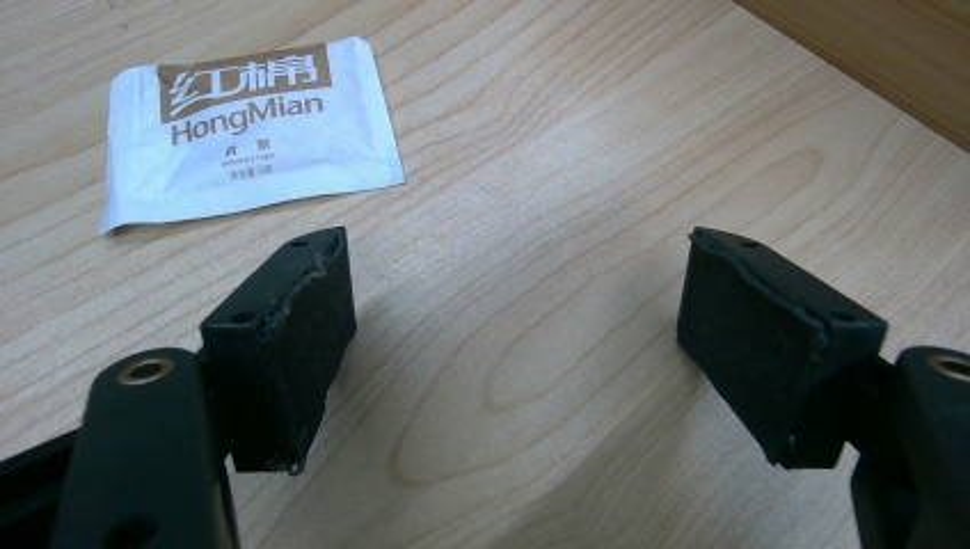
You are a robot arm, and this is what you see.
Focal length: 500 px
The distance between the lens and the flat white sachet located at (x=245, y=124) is 119 millimeters.
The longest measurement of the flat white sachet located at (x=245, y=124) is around 68 millimeters.
